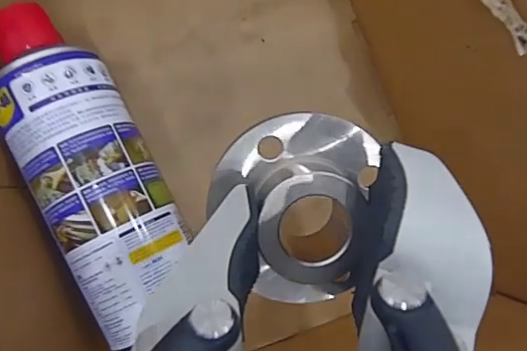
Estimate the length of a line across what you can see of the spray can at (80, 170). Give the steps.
True span ≈ 6.1 cm
Edge pixels: (32, 195), (142, 139)
Apparent span = √((142 - 32)² + (195 - 139)²) = 123 px
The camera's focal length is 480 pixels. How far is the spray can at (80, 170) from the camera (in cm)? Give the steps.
Depth = focal length × true span / apparent span = 480 × 6.1 / 123 = 23.8 cm
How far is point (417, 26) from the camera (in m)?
0.222
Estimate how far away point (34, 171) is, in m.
0.236
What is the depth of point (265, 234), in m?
0.122
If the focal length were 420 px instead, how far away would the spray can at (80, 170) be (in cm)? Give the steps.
Depth = focal length × true span / apparent span = 420 × 6.1 / 123 = 20.8 cm
